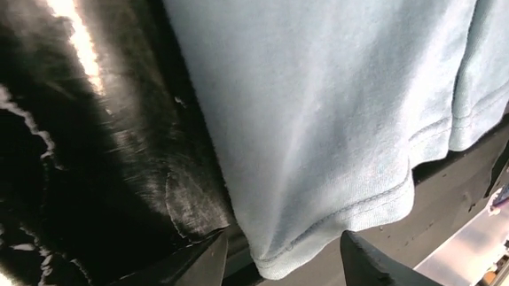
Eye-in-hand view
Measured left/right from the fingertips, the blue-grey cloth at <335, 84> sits 2 centimeters right.
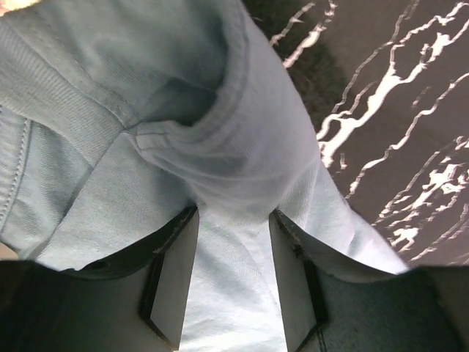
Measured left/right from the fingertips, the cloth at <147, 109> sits 4 centimeters left.
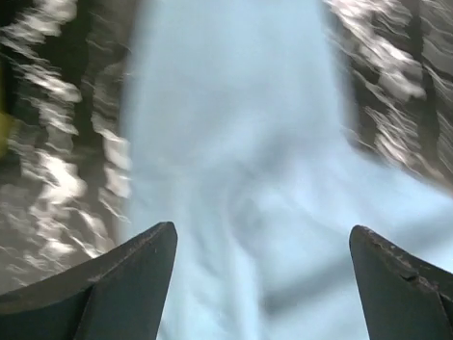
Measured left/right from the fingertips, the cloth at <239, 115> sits 2 centimeters left.
